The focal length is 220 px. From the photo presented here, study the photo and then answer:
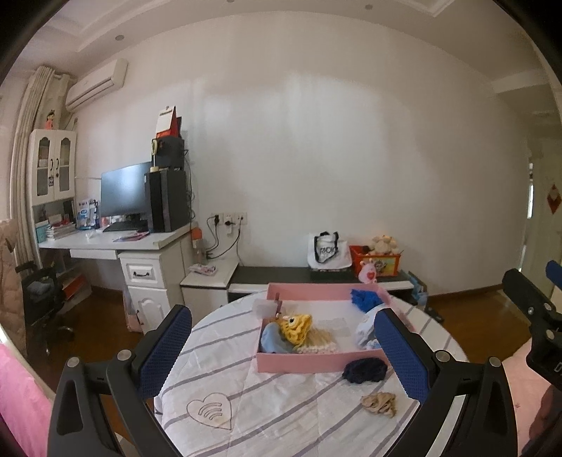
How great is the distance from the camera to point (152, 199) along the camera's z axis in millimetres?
1320

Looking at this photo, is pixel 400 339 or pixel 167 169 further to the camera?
pixel 167 169

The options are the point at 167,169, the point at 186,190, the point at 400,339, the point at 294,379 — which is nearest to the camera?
the point at 400,339

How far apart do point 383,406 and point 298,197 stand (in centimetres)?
157.3

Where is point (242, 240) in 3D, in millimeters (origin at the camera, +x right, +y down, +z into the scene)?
(-348, -44, 1786)

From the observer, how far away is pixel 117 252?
1.205m

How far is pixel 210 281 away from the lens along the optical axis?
144.8 cm

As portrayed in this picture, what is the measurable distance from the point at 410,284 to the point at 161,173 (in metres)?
1.985

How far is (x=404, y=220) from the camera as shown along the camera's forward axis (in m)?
1.740

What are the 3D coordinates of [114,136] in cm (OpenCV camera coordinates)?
(-168.1, -107.9, 149.3)

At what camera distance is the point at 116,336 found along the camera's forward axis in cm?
135.4

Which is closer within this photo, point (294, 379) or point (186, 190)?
point (294, 379)

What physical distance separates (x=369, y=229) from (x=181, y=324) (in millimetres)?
1847

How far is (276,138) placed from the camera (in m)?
1.555

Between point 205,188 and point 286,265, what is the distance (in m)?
0.917

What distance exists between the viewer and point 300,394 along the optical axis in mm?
291

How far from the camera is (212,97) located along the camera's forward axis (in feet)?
4.731

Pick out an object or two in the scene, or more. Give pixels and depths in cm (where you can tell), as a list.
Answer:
- low dark bench (316, 274): 163.8 cm
- light blue cloth (272, 339): 37.5 cm
- striped cloth (281, 404): 27.1 cm
- white desk (114, 246): 117.8 cm
- office chair (42, 299)
- dark navy scrunchie (365, 371): 31.1 cm
